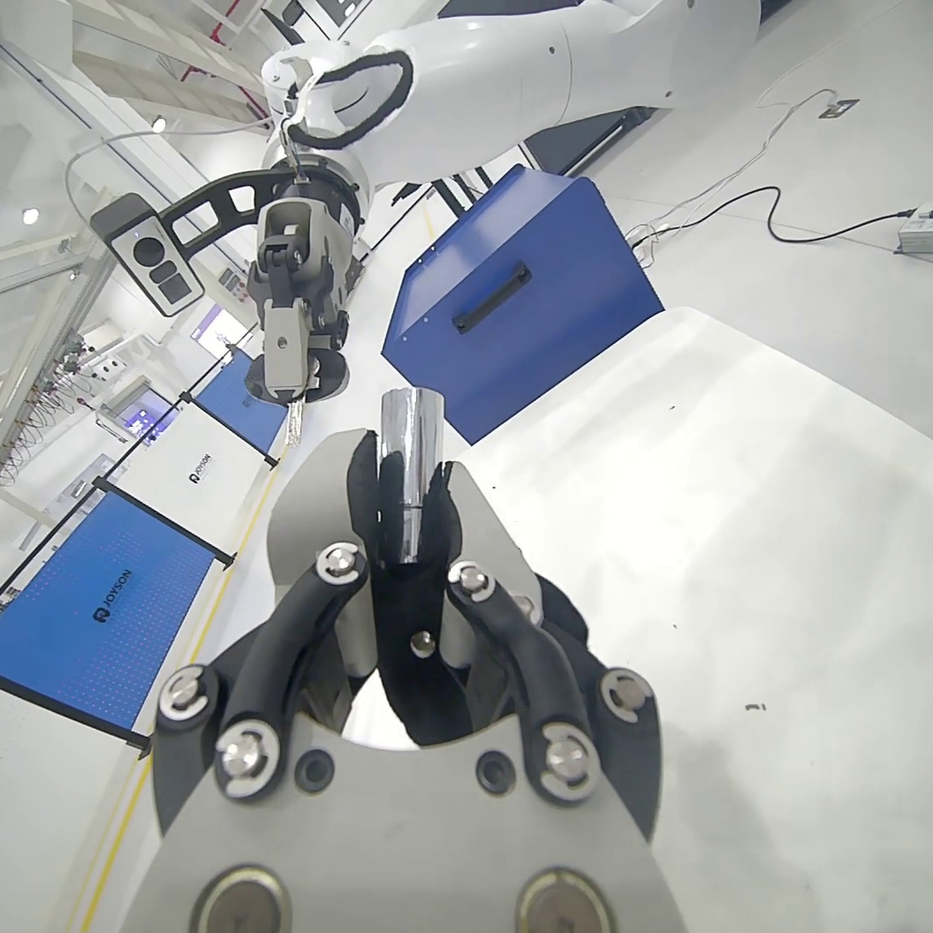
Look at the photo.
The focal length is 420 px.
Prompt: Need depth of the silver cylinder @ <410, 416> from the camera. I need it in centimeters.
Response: 12.7

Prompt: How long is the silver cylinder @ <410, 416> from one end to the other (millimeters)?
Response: 52

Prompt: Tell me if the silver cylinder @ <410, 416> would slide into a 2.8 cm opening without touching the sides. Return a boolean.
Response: true

